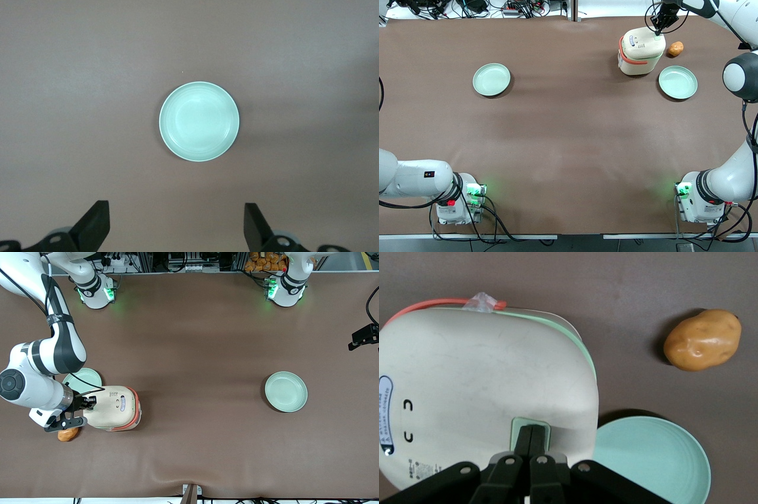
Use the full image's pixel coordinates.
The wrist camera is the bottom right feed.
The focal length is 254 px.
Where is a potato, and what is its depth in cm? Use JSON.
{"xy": [702, 338], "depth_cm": 29.2}
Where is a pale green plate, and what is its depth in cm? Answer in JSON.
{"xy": [652, 458], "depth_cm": 37.5}
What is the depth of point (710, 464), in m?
0.374
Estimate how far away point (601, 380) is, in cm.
36.6
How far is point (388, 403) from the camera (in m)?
0.194
